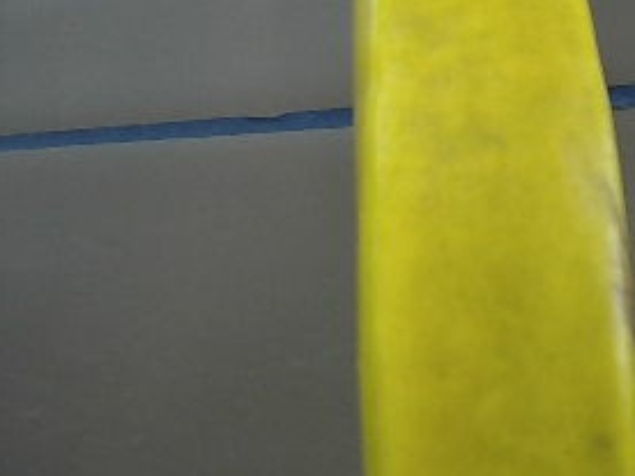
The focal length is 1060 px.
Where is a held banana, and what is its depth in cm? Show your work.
Location: (502, 272)
Edges: (359, 224), (625, 211)
Size in the image = √((625 − 359)² + (224 − 211)²) = 266 px
Real size ≈ 3.1 cm
Depth = focal length × real size ÷ size in the image = 1060 × 3.1 ÷ 266 = 12.4 cm
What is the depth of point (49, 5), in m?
0.680
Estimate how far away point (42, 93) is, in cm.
67.2
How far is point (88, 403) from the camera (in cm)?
60.8
